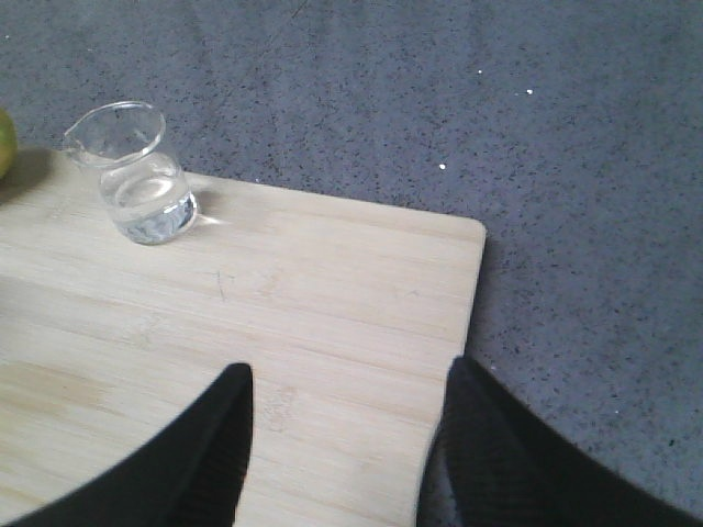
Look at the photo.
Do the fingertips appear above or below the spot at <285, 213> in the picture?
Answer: below
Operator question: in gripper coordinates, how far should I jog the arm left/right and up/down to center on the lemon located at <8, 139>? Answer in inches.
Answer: left: 7.8 inches / up: 0.8 inches
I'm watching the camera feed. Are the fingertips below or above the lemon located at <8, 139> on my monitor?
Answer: below
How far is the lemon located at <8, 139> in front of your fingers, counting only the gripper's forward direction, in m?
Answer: 0.221 metres
